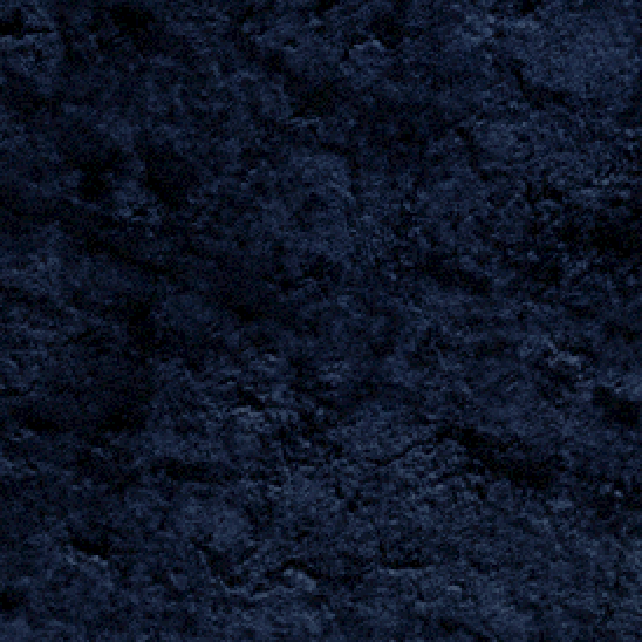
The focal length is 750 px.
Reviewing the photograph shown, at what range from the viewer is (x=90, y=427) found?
157 centimetres

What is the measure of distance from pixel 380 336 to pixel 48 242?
0.64 m

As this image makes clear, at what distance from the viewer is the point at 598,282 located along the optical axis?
1.32 m

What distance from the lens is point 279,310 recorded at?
146cm

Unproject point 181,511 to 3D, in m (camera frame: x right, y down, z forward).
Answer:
(-0.25, 0.37, 1.55)

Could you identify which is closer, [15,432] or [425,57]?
[425,57]

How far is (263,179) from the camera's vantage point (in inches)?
57.0

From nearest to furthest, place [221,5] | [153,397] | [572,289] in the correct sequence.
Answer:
[572,289], [221,5], [153,397]

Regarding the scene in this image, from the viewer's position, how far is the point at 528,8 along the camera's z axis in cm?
131

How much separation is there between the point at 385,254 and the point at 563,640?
83 cm

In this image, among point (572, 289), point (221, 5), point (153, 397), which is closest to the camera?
point (572, 289)

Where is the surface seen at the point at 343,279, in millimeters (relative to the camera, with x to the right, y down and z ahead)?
(51, -76, 1431)

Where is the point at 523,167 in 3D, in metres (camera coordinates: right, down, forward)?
(0.37, -0.28, 1.33)

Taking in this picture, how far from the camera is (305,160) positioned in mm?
1427

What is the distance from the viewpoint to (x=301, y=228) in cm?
144

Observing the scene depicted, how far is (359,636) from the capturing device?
58.7 inches

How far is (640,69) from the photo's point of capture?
1268 mm

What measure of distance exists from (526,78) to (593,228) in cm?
30

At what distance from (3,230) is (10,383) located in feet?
0.94

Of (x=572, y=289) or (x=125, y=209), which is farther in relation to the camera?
(x=125, y=209)

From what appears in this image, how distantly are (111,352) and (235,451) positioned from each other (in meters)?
0.30

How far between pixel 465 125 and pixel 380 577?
34.7 inches

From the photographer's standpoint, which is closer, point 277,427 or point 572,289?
point 572,289
